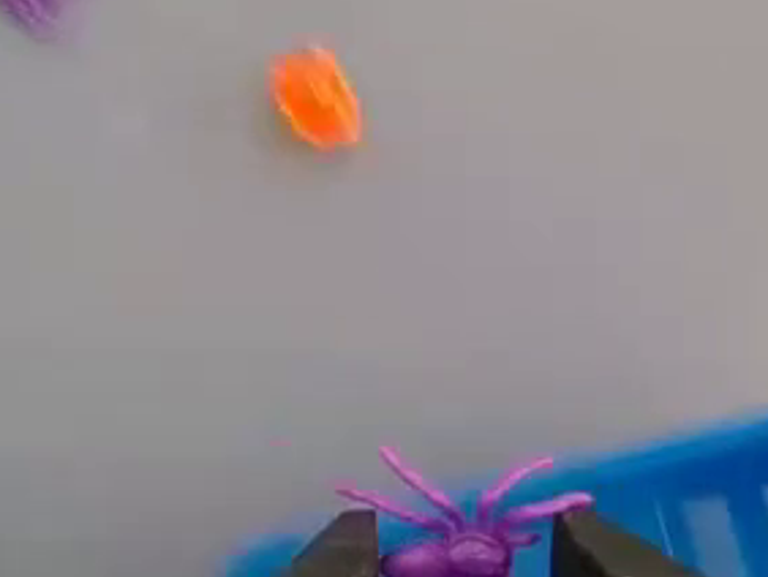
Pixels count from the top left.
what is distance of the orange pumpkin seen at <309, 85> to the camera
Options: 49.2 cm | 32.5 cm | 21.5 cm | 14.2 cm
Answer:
21.5 cm
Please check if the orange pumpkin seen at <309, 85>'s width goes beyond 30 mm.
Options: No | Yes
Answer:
No
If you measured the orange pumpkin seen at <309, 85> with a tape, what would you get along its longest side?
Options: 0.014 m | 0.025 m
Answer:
0.025 m
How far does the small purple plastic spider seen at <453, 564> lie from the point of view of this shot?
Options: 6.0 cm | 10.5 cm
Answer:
10.5 cm
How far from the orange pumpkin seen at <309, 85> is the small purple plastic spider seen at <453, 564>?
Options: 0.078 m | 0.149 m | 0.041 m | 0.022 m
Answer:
0.149 m
